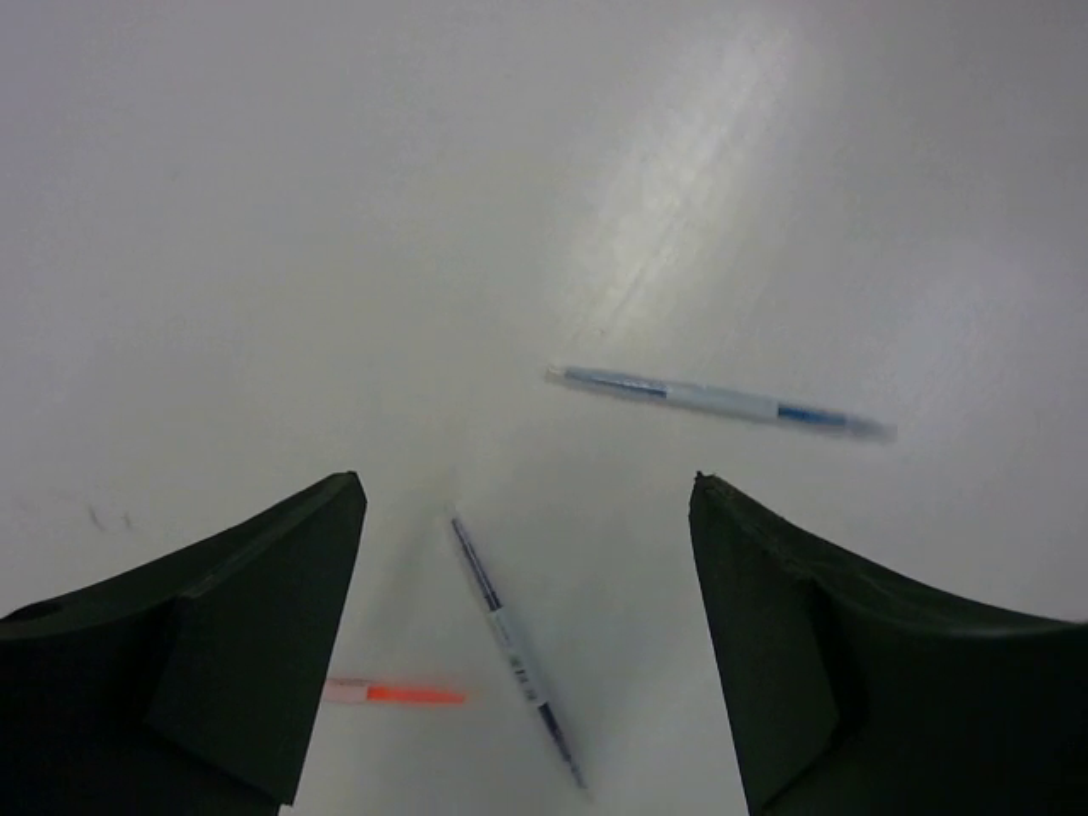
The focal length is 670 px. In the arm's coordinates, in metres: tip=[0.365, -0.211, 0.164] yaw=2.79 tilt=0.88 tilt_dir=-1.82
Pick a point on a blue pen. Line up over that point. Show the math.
Blue pen: at (507, 641)
Spot straight below the gripper: (575, 450)
Offset right in the picture ≈ -0.032 m
Offset up in the picture ≈ -0.087 m
Picture right, in the arm's axes = (cos(yaw), sin(yaw)) = (cos(2.79), sin(2.79)) = (-0.939, 0.344)
Picture up, in the arm's axes = (-sin(yaw), cos(yaw)) = (-0.344, -0.939)
Move = offset right × picture right + offset up × picture up = -0.032 × (-0.939, 0.344) + (-0.087) × (-0.344, -0.939) = (0.060, 0.071) m
New position = tip + move = (0.365, -0.211) + (0.060, 0.071) = (0.425, -0.140) m
Distance to move = √(0.060² + 0.071²) = 0.093 m
Lined up before the move (within 0.02 m)? 0.093 ≥ 0.02, so no
